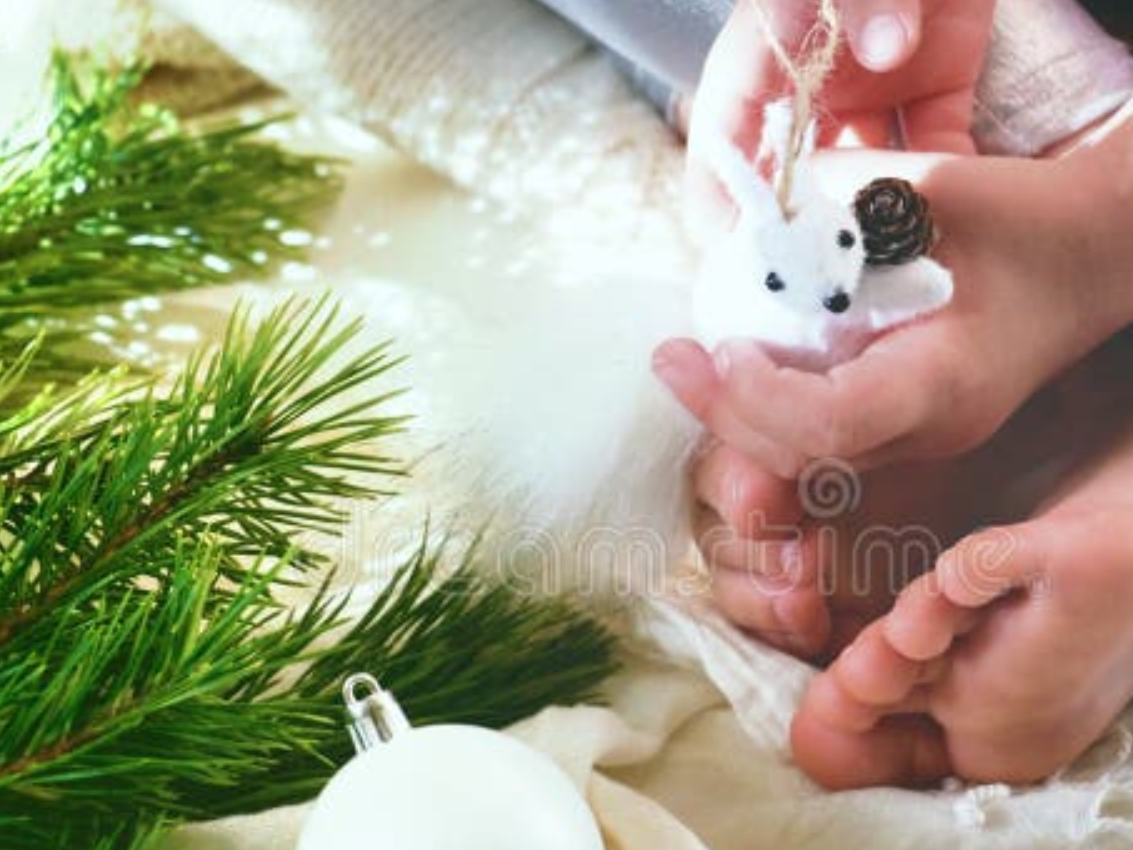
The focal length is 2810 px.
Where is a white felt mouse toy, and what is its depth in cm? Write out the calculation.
Pixel: (811, 253)
Endpoints: (731, 228), (949, 298)
Size in pixels = sqrt((949 - 731)^2 + (298 - 228)^2) = 229 px
Actual size ≈ 4.7 cm
Distance from the camera = focal length * actual size / size in pixels = 2810 * 4.7 / 229 = 57.7 cm
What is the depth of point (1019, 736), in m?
0.596
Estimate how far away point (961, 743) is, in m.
0.601
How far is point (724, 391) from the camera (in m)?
0.582
